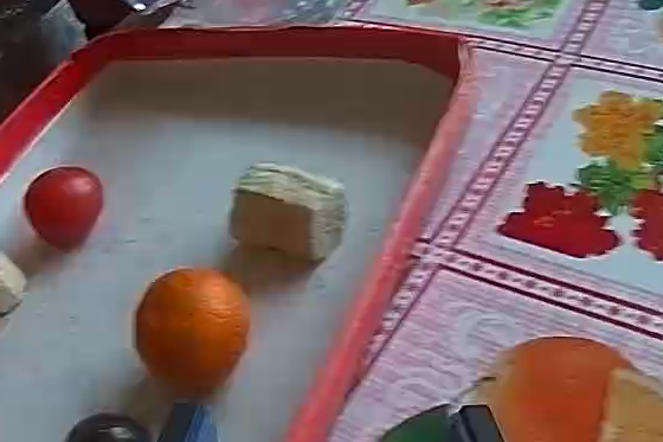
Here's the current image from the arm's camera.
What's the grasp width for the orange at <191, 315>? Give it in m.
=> 0.034 m
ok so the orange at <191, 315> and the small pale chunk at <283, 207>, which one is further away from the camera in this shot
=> the small pale chunk
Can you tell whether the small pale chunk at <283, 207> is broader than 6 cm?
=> no
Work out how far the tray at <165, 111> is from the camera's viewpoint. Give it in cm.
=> 33.2 cm
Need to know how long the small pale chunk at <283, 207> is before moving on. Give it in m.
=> 0.038 m
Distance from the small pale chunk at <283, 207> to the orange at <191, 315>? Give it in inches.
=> 2.0 in
